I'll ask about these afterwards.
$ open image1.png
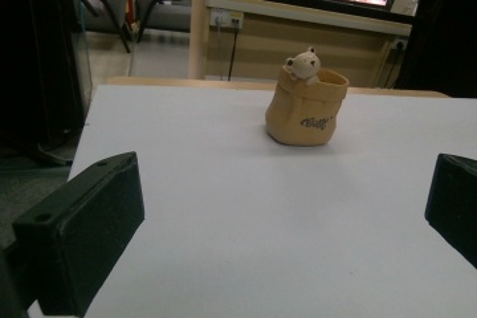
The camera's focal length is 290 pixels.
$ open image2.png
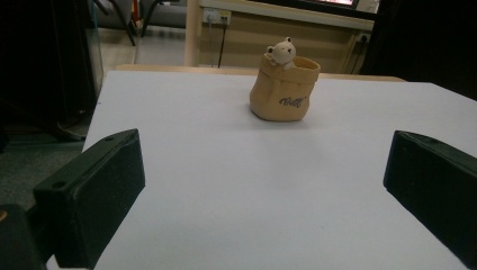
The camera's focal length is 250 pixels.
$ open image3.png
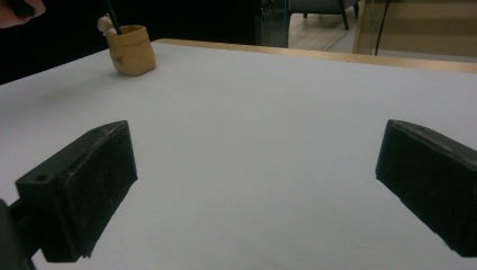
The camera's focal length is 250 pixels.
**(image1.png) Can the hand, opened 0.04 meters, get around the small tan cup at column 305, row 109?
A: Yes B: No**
B

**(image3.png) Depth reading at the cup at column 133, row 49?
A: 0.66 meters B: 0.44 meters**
B

